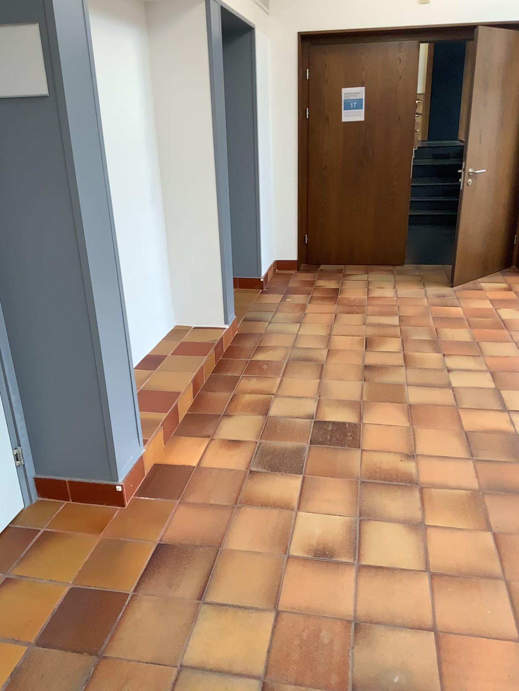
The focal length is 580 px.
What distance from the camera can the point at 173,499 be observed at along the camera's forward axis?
2420 millimetres

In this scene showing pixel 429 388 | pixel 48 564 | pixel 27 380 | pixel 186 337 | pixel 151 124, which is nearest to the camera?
pixel 48 564

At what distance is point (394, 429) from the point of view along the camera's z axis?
9.55 ft

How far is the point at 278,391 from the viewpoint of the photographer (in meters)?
3.36

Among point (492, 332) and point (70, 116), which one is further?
point (492, 332)

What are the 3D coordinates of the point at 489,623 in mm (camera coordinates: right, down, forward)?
(719, 891, 1793)

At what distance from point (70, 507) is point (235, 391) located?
1.25 meters

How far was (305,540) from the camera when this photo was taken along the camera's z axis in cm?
217

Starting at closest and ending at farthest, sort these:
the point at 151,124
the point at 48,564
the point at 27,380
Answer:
the point at 48,564
the point at 27,380
the point at 151,124

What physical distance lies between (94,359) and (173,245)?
1.83m

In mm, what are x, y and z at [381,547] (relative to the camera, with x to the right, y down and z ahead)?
(452, 774, 2119)

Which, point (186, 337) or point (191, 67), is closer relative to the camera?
point (191, 67)

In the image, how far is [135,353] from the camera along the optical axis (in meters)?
3.57

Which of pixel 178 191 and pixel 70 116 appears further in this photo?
pixel 178 191

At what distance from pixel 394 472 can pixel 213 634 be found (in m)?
1.12

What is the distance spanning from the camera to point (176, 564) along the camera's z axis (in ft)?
6.78

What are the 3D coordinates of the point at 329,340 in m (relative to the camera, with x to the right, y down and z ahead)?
(0.51, 0.02, 4.08)

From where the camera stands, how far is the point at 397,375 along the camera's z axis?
3.51m

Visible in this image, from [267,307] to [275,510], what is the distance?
265cm

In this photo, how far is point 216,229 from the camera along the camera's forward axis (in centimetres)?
393

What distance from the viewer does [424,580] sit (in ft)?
6.44

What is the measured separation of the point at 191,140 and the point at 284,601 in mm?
2819

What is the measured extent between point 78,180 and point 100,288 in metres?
0.41
